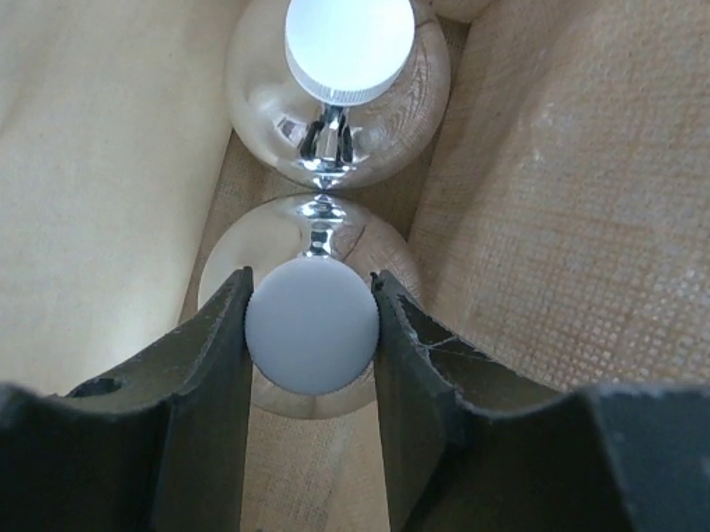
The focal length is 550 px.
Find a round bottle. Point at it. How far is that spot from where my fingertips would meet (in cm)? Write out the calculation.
Where the fingertips would meet: pixel (314, 288), depth: about 14.9 cm
Round bottle: pixel (338, 70), depth: about 12.3 cm
Ahead = object depth - fingertip depth = 12.3 - 14.9 = -2.6 cm
Right of the fingertips: about 0.6 cm
Down from the fingertips: about -5.2 cm
Total distance = sqrt(ahead^2 + right^2 + down^2) = sqrt((-2.6)^2 + 0.6^2 + (-5.2)^2) = 5.8 cm
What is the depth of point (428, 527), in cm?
7.8
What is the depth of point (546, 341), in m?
0.128
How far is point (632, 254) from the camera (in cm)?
11.3
